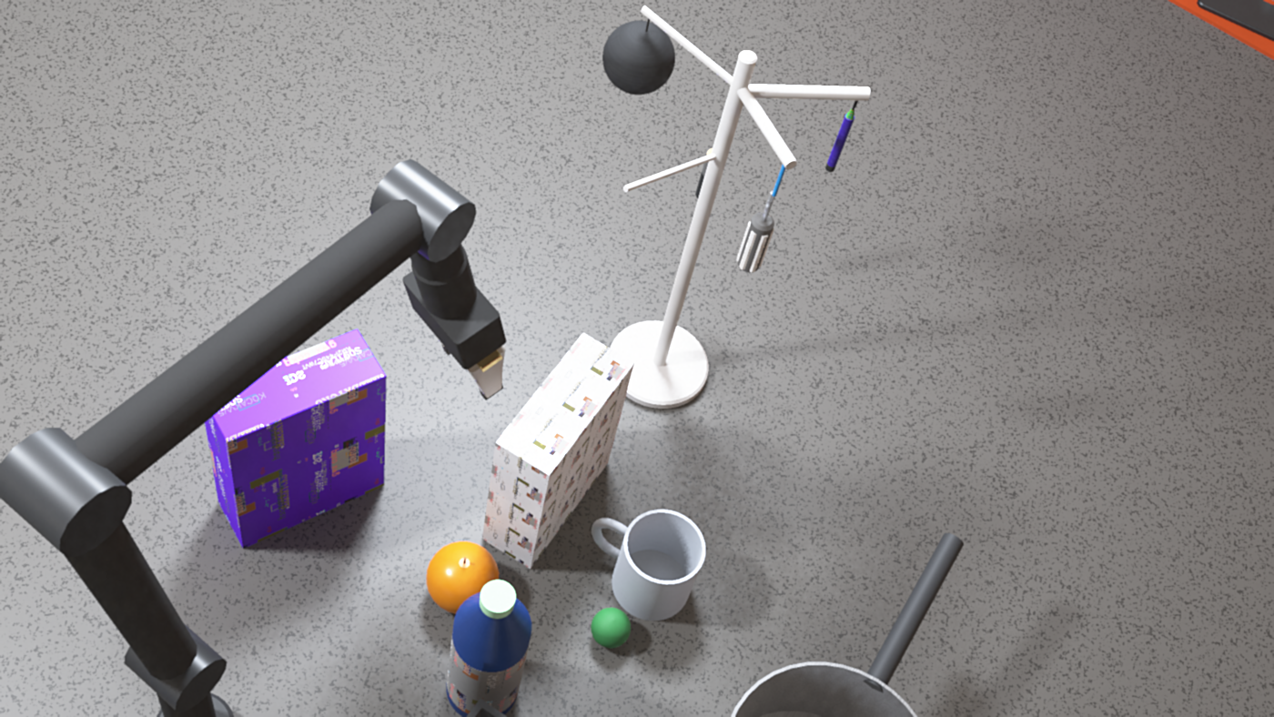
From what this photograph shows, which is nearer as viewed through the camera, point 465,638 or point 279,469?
point 465,638

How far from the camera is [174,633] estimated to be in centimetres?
112.5

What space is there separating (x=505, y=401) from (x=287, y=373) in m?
0.322

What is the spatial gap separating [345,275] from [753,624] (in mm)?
661

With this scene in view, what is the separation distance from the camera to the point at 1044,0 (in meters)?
2.145

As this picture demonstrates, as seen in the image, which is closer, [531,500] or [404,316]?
[531,500]

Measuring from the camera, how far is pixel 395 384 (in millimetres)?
1616

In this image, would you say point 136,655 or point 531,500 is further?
point 531,500

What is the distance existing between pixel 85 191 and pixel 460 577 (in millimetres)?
669

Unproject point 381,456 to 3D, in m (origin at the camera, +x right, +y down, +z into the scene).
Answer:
(-0.257, 0.099, 1.491)

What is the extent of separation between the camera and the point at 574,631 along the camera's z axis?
148.5cm

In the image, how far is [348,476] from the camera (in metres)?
1.485

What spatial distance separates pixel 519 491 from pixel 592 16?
822 millimetres

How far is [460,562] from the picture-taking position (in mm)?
1436

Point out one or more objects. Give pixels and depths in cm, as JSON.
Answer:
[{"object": "pen", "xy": [840, 141], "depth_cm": 137.9}, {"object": "box", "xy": [300, 439], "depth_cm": 137.5}]

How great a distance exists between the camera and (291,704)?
1.400 m

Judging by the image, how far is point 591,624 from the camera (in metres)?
1.466

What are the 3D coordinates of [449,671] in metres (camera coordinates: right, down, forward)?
(-0.174, 0.292, 1.378)
